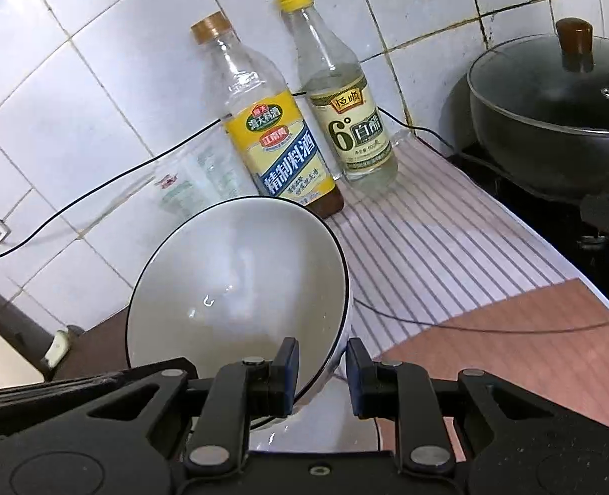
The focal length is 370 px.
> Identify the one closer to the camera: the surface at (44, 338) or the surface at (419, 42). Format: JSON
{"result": "surface at (419, 42)"}
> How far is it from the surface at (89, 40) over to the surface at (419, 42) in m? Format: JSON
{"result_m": 0.390}
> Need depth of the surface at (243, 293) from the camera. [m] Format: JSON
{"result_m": 0.197}
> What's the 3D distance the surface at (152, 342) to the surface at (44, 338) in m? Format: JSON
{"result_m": 0.501}
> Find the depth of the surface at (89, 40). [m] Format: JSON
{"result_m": 0.307}
